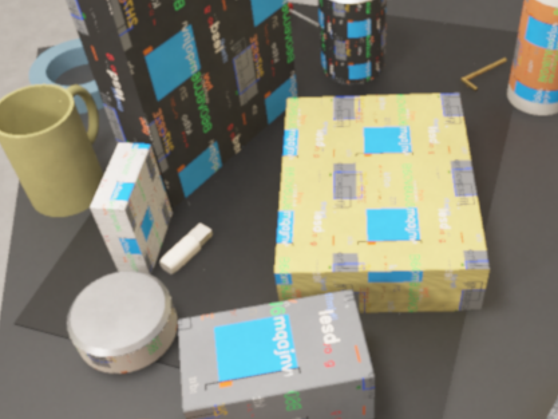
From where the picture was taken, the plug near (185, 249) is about 651 mm away.
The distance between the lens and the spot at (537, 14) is 678 mm.
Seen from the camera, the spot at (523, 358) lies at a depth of 557 mm.
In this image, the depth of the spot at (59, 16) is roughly 2518 mm.
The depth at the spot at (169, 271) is 648 mm.
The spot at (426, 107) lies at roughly 685 mm from the camera.
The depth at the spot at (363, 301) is 588 mm.
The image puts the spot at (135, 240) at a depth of 613 mm.
